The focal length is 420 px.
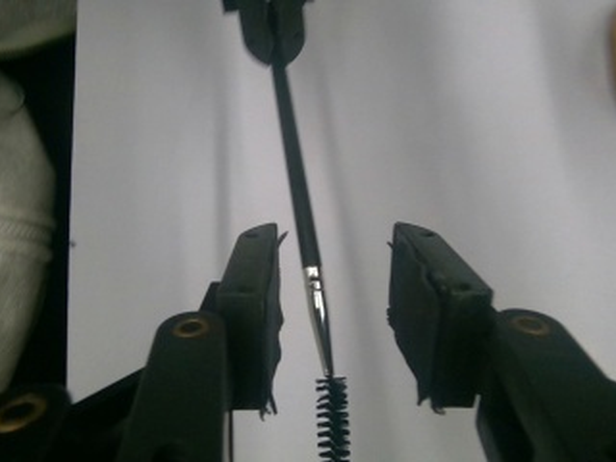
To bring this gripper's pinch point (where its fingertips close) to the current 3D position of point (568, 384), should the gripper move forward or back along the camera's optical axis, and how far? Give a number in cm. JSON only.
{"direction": "back", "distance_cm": 5.5}

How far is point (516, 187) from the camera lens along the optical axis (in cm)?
21.1

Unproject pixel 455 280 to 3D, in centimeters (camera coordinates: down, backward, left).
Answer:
(0.9, -7.6, -2.7)

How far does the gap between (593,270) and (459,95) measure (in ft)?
0.358

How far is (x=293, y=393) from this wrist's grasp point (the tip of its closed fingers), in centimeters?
10.7

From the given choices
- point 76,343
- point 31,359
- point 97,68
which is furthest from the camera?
point 31,359

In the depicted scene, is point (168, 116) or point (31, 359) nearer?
point (168, 116)

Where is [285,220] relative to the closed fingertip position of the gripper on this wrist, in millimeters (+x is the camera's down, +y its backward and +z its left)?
(-12, -93, 17)

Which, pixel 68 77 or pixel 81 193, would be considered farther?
pixel 68 77

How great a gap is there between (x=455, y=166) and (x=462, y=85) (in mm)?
44

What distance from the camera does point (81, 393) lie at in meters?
0.192

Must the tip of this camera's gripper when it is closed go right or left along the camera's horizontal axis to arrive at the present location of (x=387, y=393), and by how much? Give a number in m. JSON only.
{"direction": "right", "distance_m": 0.030}

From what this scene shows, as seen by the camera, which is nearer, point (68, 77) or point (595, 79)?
point (595, 79)

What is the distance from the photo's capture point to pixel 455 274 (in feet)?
0.257

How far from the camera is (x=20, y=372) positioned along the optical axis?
0.265 metres

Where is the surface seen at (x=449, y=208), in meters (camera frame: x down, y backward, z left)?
(-0.011, -0.208, -0.070)

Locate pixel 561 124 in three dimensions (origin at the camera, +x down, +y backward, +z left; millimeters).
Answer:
(-55, -217, -130)

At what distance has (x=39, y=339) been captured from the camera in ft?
0.885

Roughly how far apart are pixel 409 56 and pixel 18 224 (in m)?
0.244

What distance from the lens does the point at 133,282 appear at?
199 millimetres

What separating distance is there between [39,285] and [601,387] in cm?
29.2

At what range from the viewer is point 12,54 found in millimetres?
285

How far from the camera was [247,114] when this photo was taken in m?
0.213

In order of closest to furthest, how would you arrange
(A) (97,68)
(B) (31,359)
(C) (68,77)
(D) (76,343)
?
(D) (76,343)
(A) (97,68)
(B) (31,359)
(C) (68,77)

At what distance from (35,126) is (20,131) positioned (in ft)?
0.059

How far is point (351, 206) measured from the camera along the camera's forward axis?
0.207m
